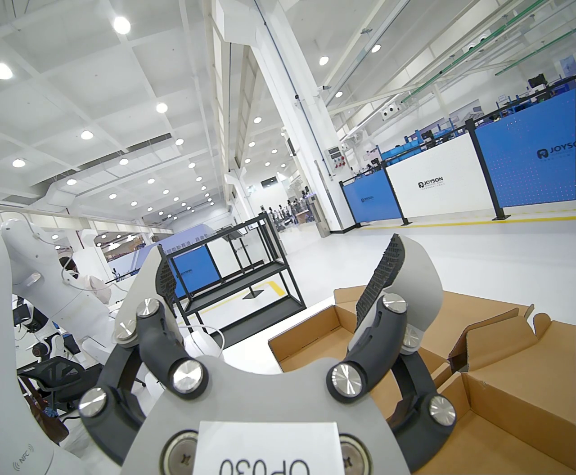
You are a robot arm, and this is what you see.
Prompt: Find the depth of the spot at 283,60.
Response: approximately 346.7 cm

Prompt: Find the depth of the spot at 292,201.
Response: approximately 568.6 cm

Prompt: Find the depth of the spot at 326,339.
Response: approximately 57.6 cm

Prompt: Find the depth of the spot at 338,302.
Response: approximately 61.2 cm

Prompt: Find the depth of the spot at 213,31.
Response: approximately 315.8 cm

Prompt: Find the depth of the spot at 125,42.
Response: approximately 280.4 cm

